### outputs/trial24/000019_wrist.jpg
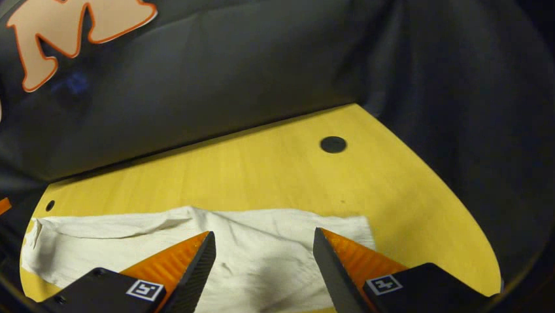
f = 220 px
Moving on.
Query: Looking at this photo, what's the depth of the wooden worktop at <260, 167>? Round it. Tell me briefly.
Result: Around 39 cm.
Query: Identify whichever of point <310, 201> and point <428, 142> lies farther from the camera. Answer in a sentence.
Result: Point <428, 142> is further.
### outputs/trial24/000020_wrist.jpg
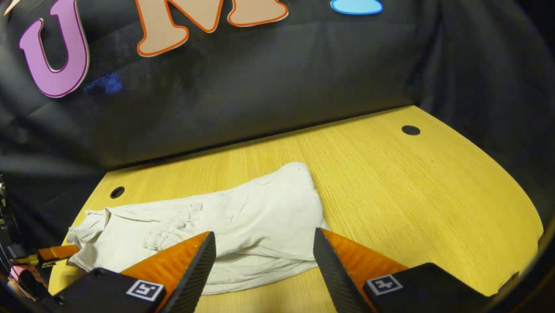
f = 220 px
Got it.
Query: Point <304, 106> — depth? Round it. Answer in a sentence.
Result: Its depth is about 55 cm.
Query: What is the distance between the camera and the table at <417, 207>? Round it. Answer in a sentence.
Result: I'd estimate 32 cm.
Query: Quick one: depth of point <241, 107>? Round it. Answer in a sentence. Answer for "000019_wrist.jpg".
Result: Point <241, 107> sits about 42 cm away.
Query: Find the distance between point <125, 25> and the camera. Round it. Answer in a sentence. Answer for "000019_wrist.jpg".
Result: I'd say 22 cm.
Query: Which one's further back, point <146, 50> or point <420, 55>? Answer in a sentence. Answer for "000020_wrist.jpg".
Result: It's point <420, 55>.
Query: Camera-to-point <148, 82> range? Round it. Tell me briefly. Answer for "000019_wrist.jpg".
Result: About 32 cm.
